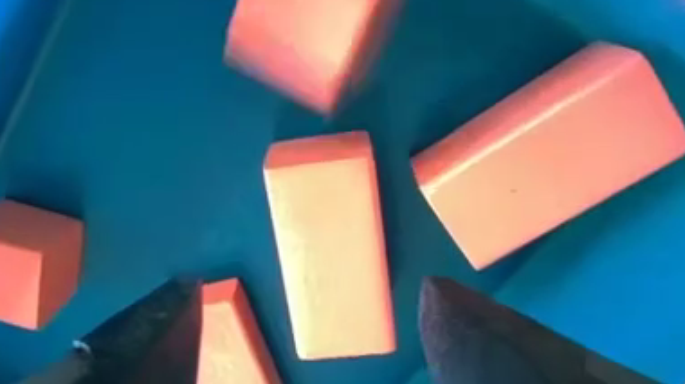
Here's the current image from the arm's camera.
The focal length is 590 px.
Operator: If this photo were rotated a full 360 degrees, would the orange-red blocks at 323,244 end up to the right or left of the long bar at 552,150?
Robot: left
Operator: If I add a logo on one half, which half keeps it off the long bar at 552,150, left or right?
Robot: left
